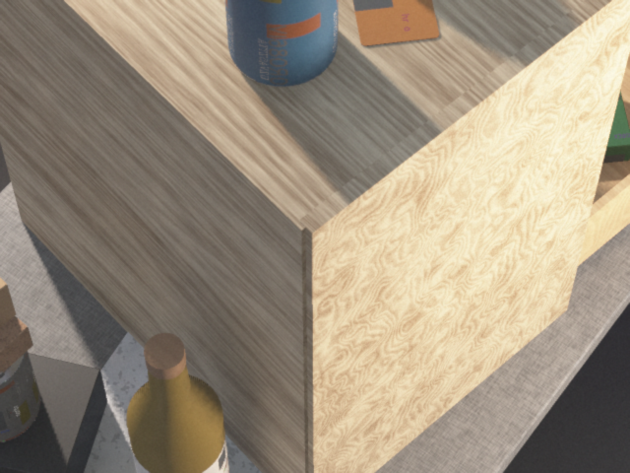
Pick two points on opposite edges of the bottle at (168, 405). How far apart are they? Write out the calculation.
Physical size ≈ 7.3 cm
Edges: (127, 410), (220, 400)
Size in the image = sqrt((220 - 127)^2 + (410 - 400)^2) = 94 px
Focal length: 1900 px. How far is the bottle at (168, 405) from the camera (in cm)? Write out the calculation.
Depth = focal length * physical size / size in the image = 1900 * 7.3 / 94 = 147.6 cm
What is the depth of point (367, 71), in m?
1.275
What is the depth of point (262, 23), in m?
1.205
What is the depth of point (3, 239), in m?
1.787
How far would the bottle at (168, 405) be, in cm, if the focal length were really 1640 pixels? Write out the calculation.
Depth = focal length * physical size / size in the image = 1640 * 7.3 / 94 = 127.4 cm
